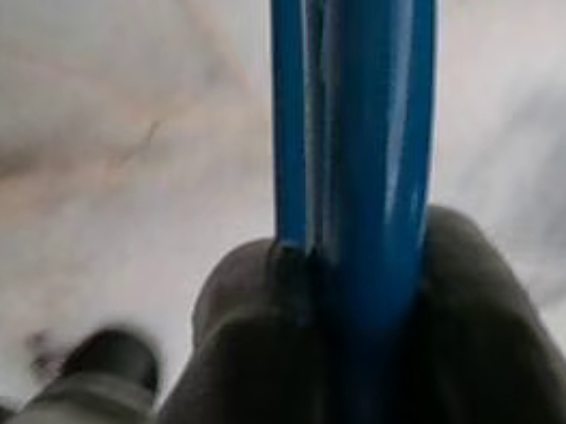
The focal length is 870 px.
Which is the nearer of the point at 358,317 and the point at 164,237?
the point at 358,317

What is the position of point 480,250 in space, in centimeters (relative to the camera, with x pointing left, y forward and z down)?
(-1.8, 8.1, 0.4)

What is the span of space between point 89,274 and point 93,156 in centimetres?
8.3

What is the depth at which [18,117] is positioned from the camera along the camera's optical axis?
603 millimetres

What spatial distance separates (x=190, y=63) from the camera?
62.0cm

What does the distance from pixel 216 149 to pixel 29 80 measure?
5.43 inches

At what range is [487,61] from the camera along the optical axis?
0.655 m

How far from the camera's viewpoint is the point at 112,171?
611mm

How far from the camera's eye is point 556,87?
0.664 meters

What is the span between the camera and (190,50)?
0.620 metres

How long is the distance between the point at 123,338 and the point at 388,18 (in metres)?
0.558

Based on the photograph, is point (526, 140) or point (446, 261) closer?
point (446, 261)

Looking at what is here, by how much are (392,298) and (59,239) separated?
21.95 inches

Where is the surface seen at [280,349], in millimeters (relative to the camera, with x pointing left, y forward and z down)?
(0, 66, 10)

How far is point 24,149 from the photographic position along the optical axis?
60.4 cm

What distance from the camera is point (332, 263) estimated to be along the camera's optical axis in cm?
7.3

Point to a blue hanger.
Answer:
(351, 33)
